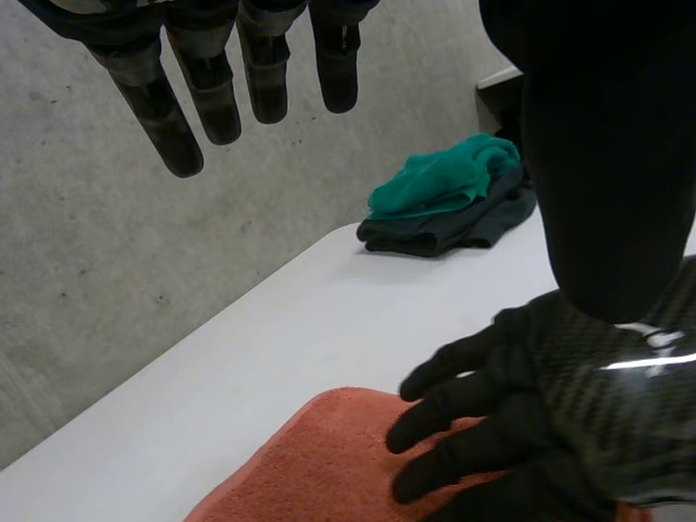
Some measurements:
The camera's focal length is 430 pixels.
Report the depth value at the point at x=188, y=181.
approximately 73 centimeters
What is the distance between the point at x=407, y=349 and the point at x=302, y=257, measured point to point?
approximately 48 centimeters
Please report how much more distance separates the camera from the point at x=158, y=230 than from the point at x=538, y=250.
approximately 18 centimeters
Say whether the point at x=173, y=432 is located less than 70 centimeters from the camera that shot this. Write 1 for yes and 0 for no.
1
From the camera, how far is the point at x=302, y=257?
approximately 87 centimeters
